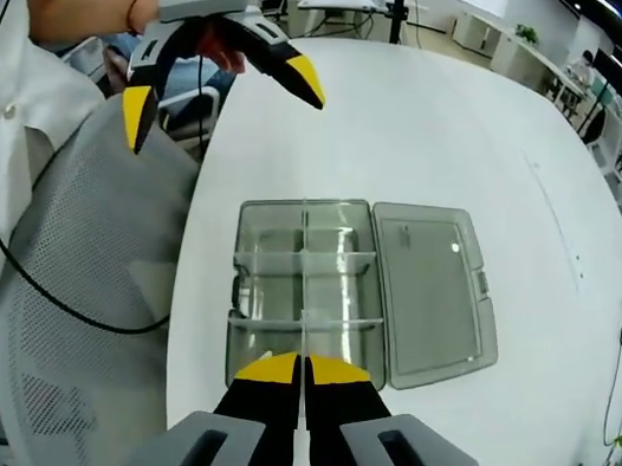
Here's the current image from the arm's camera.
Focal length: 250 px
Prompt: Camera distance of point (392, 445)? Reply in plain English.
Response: That's 4.8cm.

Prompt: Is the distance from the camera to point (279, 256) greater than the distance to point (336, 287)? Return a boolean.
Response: False

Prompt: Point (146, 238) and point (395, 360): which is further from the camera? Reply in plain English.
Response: My answer is point (146, 238).

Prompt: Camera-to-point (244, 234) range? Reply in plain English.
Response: Depth: 21.6cm.

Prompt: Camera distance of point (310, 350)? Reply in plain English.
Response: Its depth is about 19.9cm.

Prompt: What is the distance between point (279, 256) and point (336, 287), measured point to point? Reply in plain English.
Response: About 6.6cm apart.

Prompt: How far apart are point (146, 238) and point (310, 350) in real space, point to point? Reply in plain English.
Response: Close to 20.2cm.

